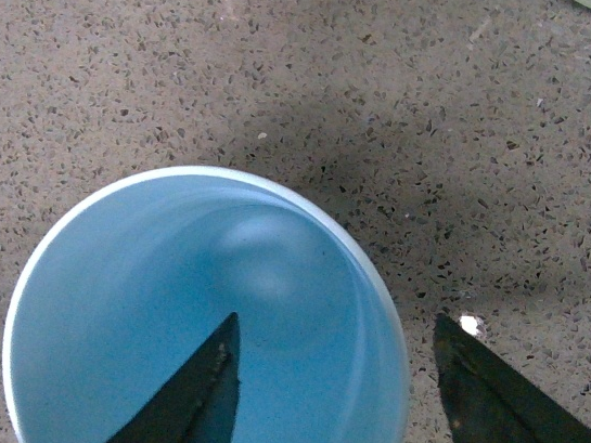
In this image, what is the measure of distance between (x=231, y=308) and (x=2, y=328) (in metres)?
0.10

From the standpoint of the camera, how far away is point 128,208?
0.288ft

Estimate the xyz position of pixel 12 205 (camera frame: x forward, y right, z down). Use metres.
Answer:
(0.169, -0.112, -0.006)

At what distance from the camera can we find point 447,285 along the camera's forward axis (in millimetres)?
148

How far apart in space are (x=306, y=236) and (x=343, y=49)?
6.6cm

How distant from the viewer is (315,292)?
152 mm

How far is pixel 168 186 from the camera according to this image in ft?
0.27

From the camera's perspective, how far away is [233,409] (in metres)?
0.09

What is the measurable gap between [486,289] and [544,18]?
91 mm

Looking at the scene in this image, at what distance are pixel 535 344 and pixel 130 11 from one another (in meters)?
0.19

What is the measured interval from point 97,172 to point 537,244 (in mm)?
159

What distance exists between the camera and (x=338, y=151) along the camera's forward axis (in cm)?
15.1

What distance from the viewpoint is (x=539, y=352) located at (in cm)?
14.5

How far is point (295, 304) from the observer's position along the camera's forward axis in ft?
0.50

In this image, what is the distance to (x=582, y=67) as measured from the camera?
13.9 centimetres

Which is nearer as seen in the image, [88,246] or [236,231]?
[88,246]

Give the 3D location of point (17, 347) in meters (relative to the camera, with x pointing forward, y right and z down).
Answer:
(0.081, -0.053, 0.024)

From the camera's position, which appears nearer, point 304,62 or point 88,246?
point 88,246

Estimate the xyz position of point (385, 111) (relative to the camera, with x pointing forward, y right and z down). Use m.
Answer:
(0.148, 0.031, -0.038)

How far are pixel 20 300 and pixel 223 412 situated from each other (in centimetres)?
4.4

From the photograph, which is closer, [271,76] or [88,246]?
[88,246]
